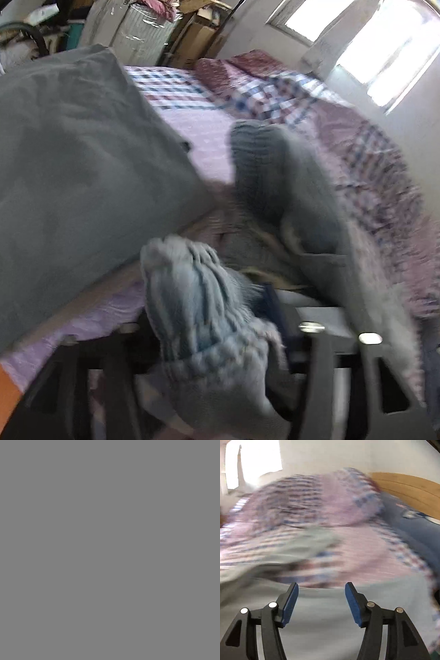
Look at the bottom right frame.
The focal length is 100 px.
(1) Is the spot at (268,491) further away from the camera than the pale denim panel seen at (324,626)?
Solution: Yes.
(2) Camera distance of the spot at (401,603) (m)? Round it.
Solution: 0.19m from the camera.
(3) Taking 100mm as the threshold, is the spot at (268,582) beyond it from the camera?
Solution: Yes.
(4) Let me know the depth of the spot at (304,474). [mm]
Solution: 927mm or so.
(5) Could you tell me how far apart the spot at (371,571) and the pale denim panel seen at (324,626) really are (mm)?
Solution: Somewhere around 210mm.
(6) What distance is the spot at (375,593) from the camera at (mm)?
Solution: The spot at (375,593) sits about 225mm away.
